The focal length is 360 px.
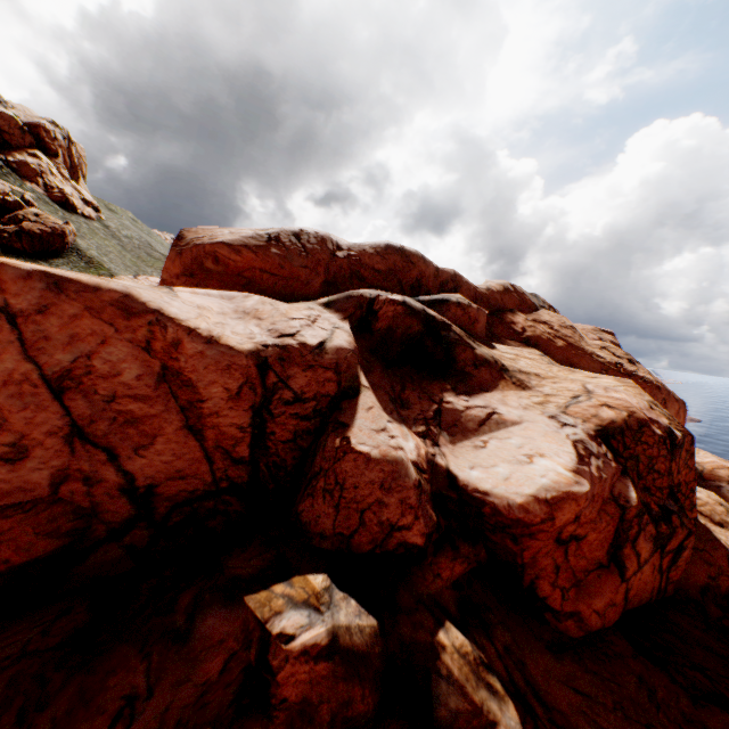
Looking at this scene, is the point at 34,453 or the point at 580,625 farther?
the point at 580,625

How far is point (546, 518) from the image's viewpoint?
12422 mm

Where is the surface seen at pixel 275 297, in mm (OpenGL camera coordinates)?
(-6041, 4502, -24625)

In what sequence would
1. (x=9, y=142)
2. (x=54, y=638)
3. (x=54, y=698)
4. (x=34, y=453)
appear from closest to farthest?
1. (x=54, y=698)
2. (x=54, y=638)
3. (x=34, y=453)
4. (x=9, y=142)

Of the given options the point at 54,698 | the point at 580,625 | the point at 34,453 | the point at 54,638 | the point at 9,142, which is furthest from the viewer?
the point at 9,142

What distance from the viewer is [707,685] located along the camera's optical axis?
480 inches

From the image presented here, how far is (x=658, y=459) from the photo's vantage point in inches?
650

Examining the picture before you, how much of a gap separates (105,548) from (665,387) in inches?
1732

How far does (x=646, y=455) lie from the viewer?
16453 millimetres

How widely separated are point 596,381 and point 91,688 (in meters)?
25.1

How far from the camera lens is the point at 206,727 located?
9023 mm

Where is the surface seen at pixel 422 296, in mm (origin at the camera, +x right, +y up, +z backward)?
(3728, 4393, -23625)

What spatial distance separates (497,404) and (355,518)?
9.32 metres

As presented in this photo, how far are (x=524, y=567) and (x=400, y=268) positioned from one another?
19281 mm

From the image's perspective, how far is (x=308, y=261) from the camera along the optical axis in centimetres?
2467

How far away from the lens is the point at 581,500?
514 inches

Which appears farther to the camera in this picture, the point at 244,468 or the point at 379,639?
the point at 244,468

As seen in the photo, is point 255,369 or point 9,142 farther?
point 9,142

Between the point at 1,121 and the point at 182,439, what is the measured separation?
77.2 meters

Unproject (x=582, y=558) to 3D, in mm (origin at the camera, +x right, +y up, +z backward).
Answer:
(8397, -7476, -14031)

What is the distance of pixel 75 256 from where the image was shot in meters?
48.1

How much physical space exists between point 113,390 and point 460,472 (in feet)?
44.9

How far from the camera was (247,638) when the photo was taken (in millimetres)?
10211
